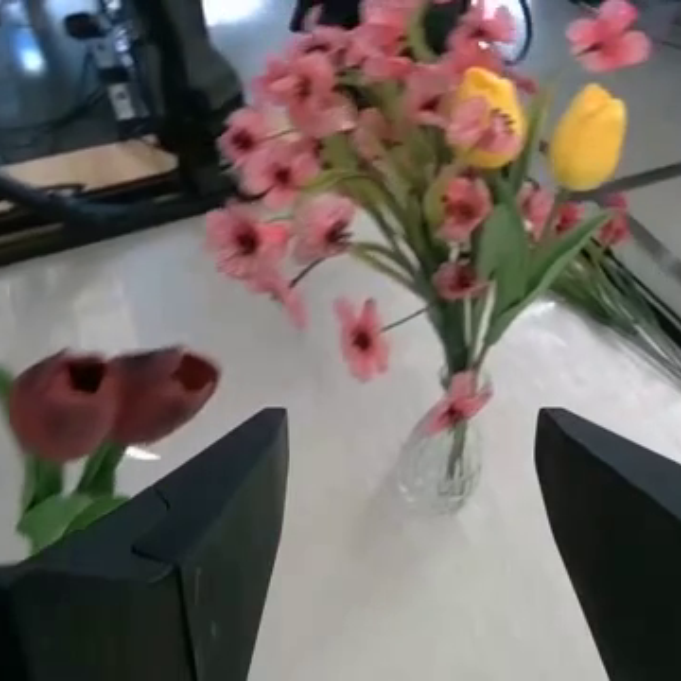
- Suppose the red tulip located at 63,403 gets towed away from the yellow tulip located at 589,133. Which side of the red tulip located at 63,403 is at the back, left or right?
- right
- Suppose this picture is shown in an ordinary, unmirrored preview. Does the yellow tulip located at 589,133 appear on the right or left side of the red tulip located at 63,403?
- right
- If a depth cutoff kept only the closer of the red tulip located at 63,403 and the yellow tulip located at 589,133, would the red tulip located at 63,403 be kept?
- yes
